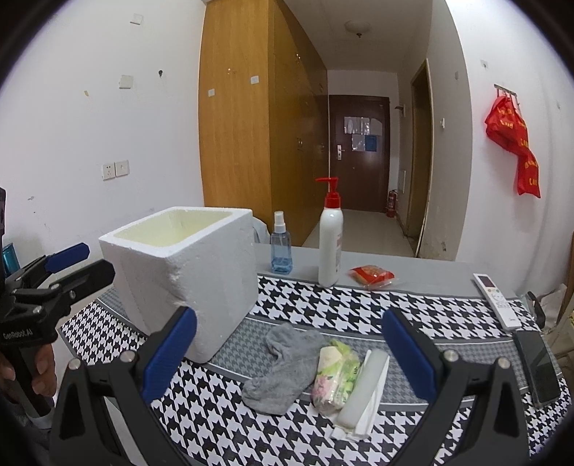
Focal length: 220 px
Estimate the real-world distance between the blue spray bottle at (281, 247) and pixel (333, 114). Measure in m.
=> 3.669 meters
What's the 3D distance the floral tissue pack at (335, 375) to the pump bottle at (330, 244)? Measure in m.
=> 0.225 meters
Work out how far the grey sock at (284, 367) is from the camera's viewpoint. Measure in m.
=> 0.229 meters
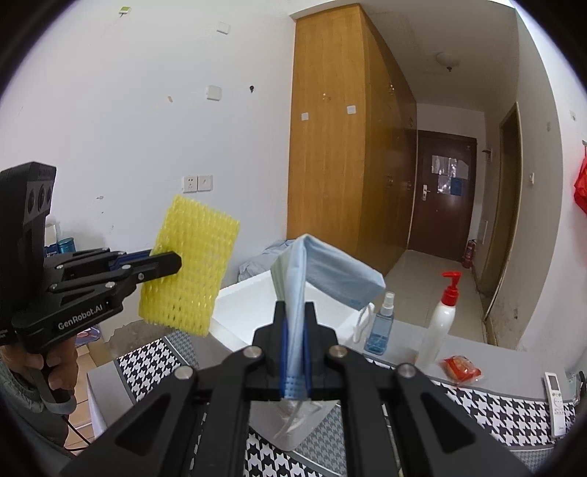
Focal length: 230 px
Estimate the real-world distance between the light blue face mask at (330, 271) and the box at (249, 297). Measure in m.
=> 0.208 meters
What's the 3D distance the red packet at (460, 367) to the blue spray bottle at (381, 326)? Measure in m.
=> 0.187 meters
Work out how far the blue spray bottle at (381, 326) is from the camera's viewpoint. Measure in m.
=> 0.376 meters
